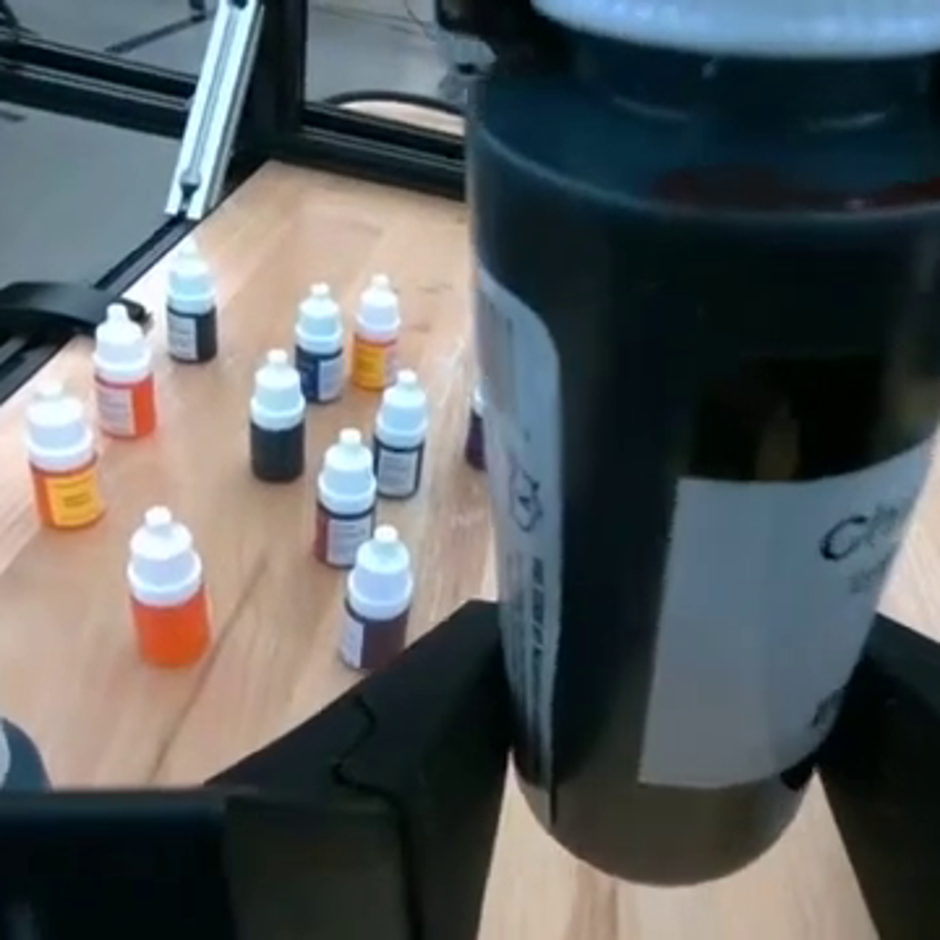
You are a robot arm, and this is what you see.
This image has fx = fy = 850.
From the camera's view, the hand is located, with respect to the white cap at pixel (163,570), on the right.
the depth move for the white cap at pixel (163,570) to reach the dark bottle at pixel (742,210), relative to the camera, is closer
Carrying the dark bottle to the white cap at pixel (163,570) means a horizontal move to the left in the frame.
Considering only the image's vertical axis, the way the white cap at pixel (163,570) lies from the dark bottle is down.
